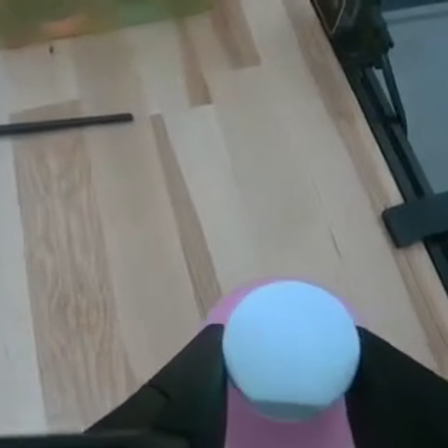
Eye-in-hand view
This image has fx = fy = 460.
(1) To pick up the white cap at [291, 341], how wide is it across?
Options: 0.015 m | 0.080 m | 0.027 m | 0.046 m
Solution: 0.027 m
